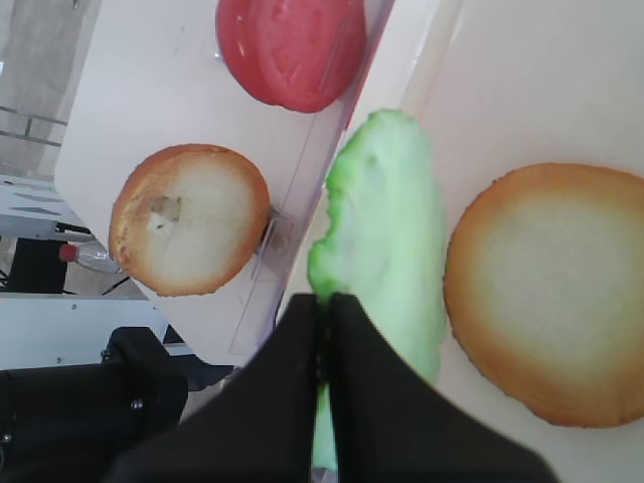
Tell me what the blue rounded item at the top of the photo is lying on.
It's red, not blue; it's on a white surface.
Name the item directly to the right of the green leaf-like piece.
A round, bun-like piece
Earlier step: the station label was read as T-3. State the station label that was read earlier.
T-3
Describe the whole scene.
A dark gripper reaches in from the bottom over white surfaces, with a green leaf-like piece in front of it. Two round, bun-like pieces with brown edges lie on either side, and a rounded red item is at the top. Some blurry equipment shows in the background on the left.
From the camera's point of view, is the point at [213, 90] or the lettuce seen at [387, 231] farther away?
Probably the point at [213, 90].
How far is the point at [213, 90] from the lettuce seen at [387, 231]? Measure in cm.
I'd say 29.0cm.
